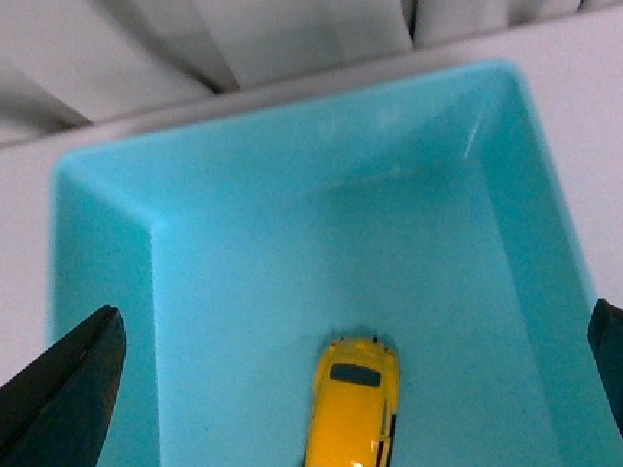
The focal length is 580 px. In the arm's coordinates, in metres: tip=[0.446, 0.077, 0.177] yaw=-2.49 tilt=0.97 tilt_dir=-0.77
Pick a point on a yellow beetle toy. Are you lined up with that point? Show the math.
Yellow beetle toy: at (353, 430)
Where the gripper would land if lowered straight down: (390, 405)
Offset right in the image ~ -0.018 m
Offset up in the image ~ -0.012 m
Image right, in the arm's axes = (cos(yaw), sin(yaw)) = (cos(-2.49), sin(-2.49)) = (-0.795, -0.606)
Image up, in the arm's axes = (-sin(yaw), cos(yaw)) = (0.606, -0.795)
Move = offset right * image right + offset up * image up = -0.018 * (-0.795, -0.606) + (-0.012) * (0.606, -0.795) = (0.007, 0.020) m
Target = tip + move = (0.446, 0.077) + (0.007, 0.020) = (0.453, 0.097) m
Distance to move = sqrt(0.007**2 + 0.020**2) = 0.021 m
Lined up (within 0.02 m)? 0.021 >= 0.02, so no
